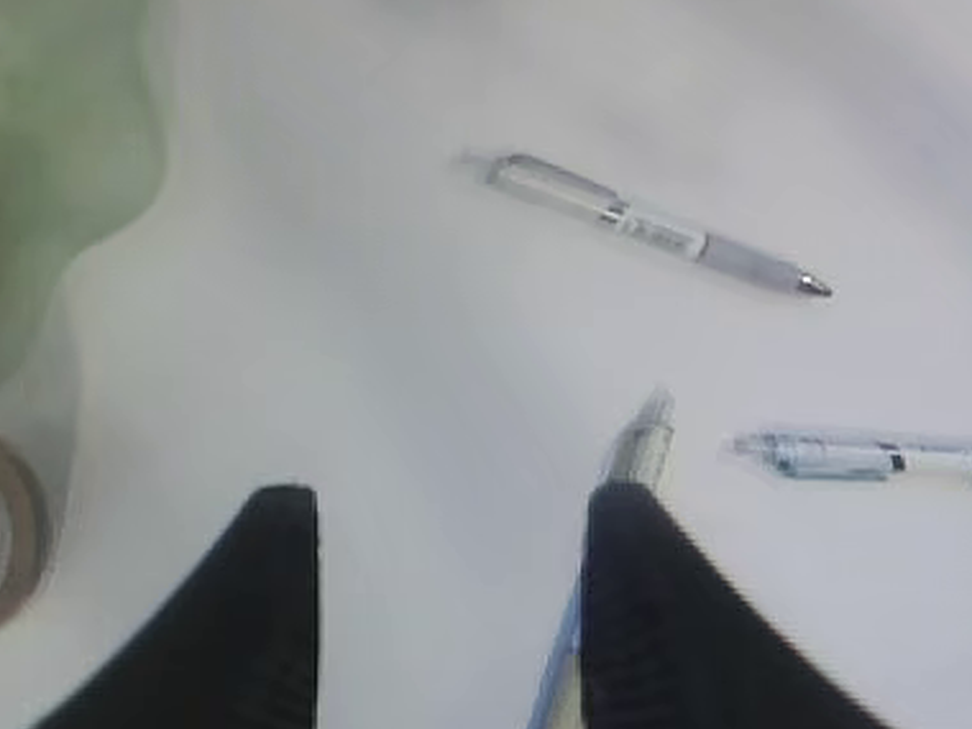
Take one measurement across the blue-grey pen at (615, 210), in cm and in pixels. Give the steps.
Actual size ≈ 13.9 cm
Endpoints: (492, 164), (833, 291)
Size in pixels = sqrt((833 - 492)^2 + (291 - 164)^2) = 364 px
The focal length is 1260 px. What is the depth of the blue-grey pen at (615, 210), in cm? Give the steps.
Depth = focal length * actual size / size in pixels = 1260 * 13.9 / 364 = 48.1 cm
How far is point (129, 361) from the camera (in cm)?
40.9
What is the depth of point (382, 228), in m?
0.443
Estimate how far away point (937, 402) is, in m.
0.483
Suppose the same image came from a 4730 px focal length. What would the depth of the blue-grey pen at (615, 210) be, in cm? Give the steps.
Depth = focal length * actual size / size in pixels = 4730 * 13.9 / 364 = 180.6 cm
